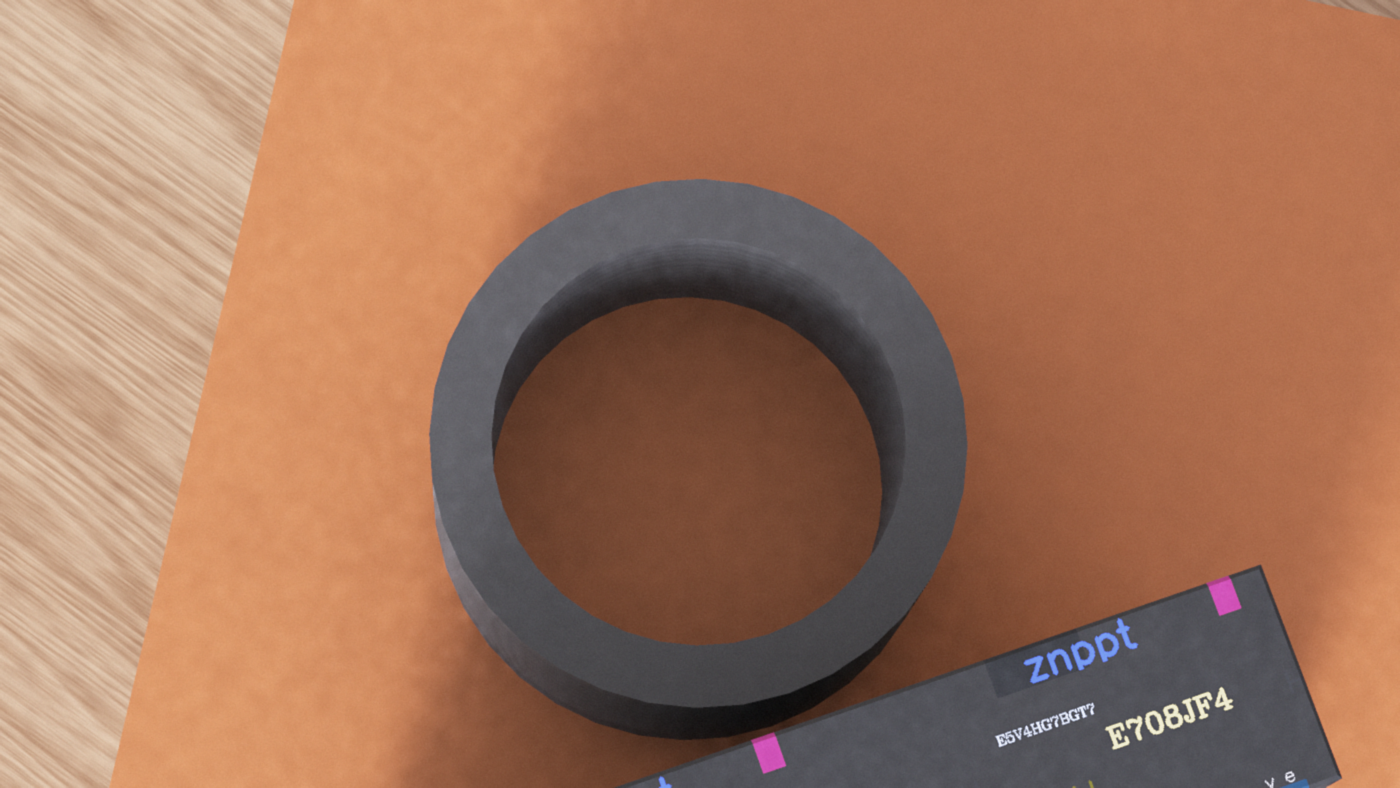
Question: Could you tell me how far apart the surface at (360, 497) and the surface at (695, 531) really are in cm? Just the number.
Answer: 6.5

Question: I'd like the distance from the camera to the surface at (695, 531). Answer in cm. Just the number.
Answer: 79.9

Question: Tell me the distance from the camera to the surface at (1333, 0). Answer in cm. Just the number.
Answer: 130.6

Question: Estimate how far from the lens the surface at (738, 746) is. Answer in cm. Just the number.
Answer: 70.5

Question: depth from camera for the surface at (137, 241)
Answer in cm. Just the number.
Answer: 127.1

Question: Could you check if the surface at (360, 497) is closer to the camera than 56 centimeters? (yes/no)
Answer: No.

Question: Does the surface at (268, 523) sit beyond the 100 centimeters mark from the camera? (yes/no)
Answer: No.

